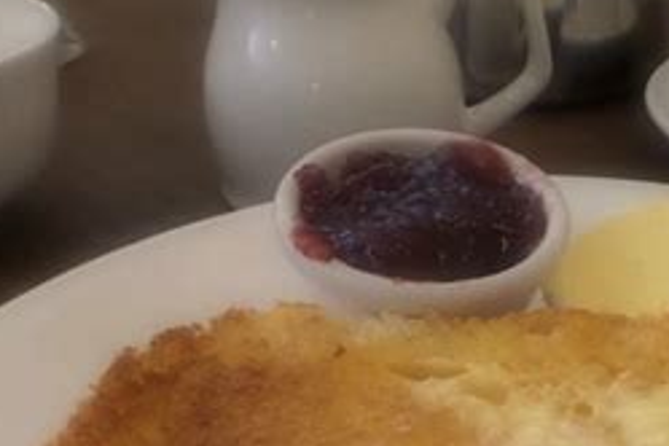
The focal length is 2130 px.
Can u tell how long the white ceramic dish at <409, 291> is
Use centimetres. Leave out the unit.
6.0
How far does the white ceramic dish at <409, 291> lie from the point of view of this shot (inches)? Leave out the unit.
17.5
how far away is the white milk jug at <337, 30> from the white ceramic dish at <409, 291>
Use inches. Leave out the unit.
3.7
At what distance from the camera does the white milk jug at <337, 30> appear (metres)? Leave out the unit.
0.509
